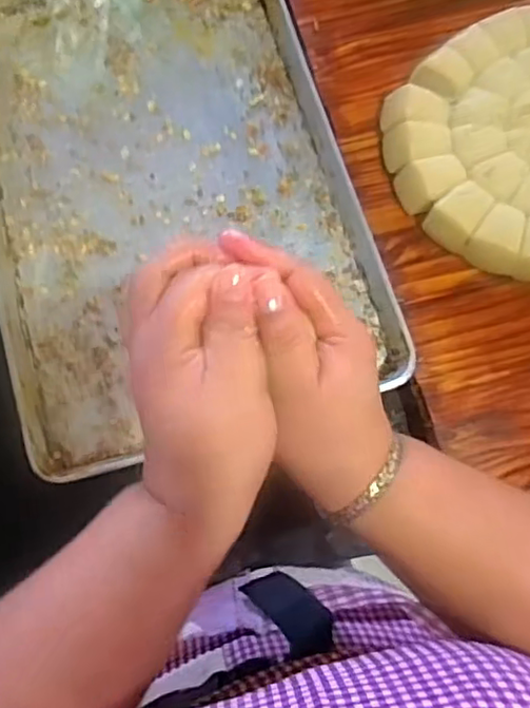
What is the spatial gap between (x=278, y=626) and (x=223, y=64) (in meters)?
0.644

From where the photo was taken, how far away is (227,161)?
757 millimetres

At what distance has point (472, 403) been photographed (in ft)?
2.206

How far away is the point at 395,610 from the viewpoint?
41.0cm

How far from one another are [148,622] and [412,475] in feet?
0.467

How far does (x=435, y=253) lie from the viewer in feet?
2.301

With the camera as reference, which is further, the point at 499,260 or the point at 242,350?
the point at 499,260

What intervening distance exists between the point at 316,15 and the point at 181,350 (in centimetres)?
64.9

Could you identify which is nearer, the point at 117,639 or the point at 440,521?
the point at 117,639

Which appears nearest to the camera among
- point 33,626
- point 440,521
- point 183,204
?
point 33,626

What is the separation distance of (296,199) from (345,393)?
0.472 metres

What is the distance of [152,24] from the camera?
2.548ft

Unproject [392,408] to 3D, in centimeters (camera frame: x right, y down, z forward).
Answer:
(13.9, 5.8, 73.0)

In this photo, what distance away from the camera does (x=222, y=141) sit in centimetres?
76.0

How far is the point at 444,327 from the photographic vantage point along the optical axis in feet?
2.275

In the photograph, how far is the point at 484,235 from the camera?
669 mm

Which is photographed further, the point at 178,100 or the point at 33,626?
the point at 178,100

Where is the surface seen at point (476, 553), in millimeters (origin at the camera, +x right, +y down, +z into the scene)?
(98, 92, 319)

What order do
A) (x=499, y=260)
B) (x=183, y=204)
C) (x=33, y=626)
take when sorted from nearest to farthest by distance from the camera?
1. (x=33, y=626)
2. (x=499, y=260)
3. (x=183, y=204)

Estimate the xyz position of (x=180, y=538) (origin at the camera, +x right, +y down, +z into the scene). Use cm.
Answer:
(-3.8, 8.1, 29.2)

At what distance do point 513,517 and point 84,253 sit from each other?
0.546m

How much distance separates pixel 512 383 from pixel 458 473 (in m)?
0.370

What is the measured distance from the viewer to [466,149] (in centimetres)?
69.5
